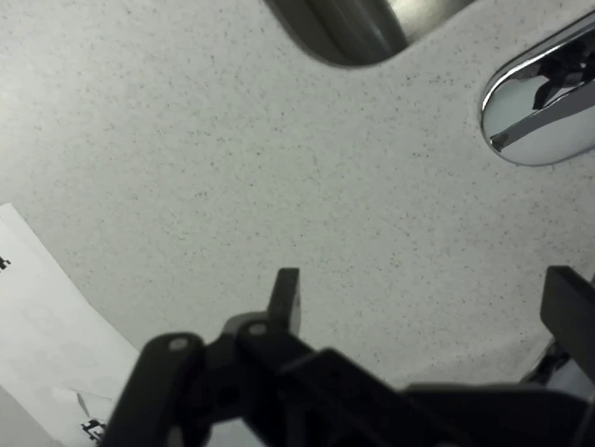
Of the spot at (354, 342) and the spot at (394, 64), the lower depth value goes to the spot at (394, 64).
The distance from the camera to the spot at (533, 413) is 8.6 centimetres.
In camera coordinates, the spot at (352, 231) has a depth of 30.1 centimetres.
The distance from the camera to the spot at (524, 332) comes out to 29.6 centimetres.
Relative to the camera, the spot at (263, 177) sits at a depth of 30.1 centimetres.
